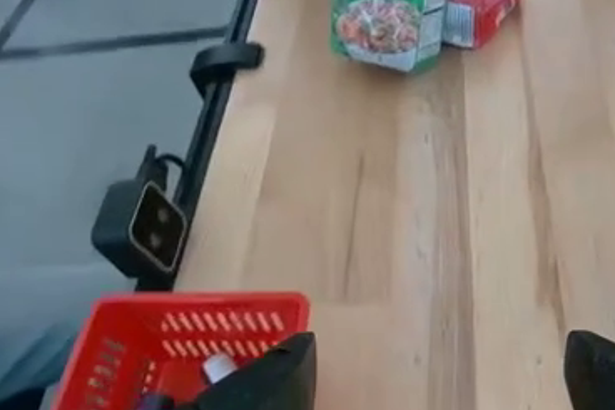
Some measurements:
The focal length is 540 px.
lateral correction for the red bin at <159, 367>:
left
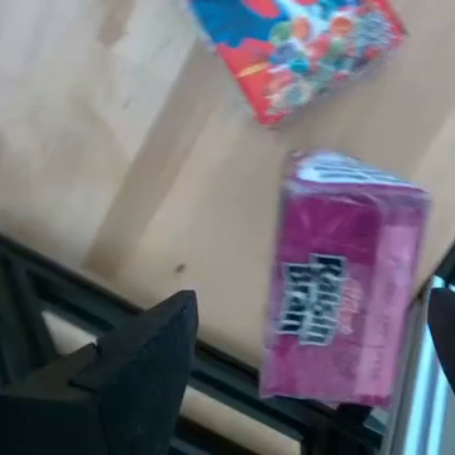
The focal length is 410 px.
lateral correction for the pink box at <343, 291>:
right
